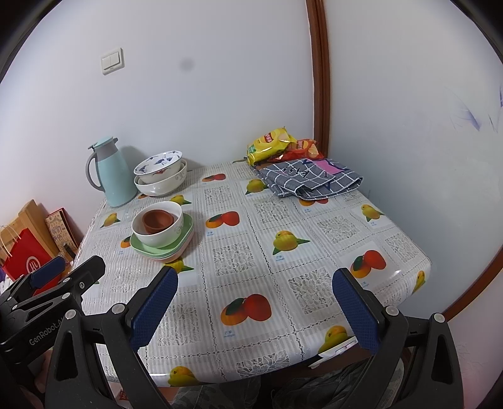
Prompt: What is the longest measurement of the yellow crisp packet at 275,142 (m)?
Response: My estimate is 0.163 meters.

Prompt: Looking at this photo, what's the depth of the brown bowl at 156,220 (m)?
Response: 0.403 meters or so.

Prompt: distance camera the green plate at 137,244
Measure in m.
Response: It's 0.373 meters away.

